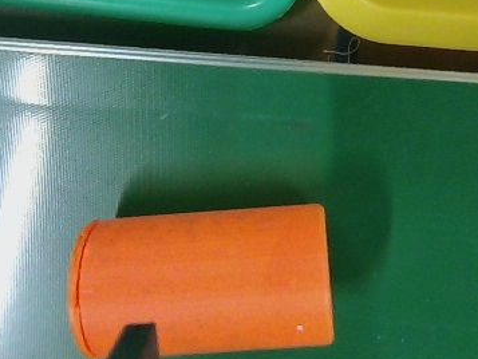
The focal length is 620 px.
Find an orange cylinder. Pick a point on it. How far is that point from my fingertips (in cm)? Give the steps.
Where the fingertips would meet: pixel (343, 332), depth ≈ 16.0 cm
Orange cylinder: pixel (228, 281), depth ≈ 19.1 cm
Ahead = object depth − fingertip depth = 19.1 − 16.0 = 3.1 cm
Right of the fingertips ≈ -3.3 cm
Down from the fingertips ≈ -0.4 cm
Straight-line distance = √(ahead² + right² + down²) = √(3.1² + (-3.3)² + (-0.4)²) = 4.5 cm
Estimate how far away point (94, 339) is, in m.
0.20
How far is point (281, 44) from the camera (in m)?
0.28
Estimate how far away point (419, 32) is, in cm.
24.7
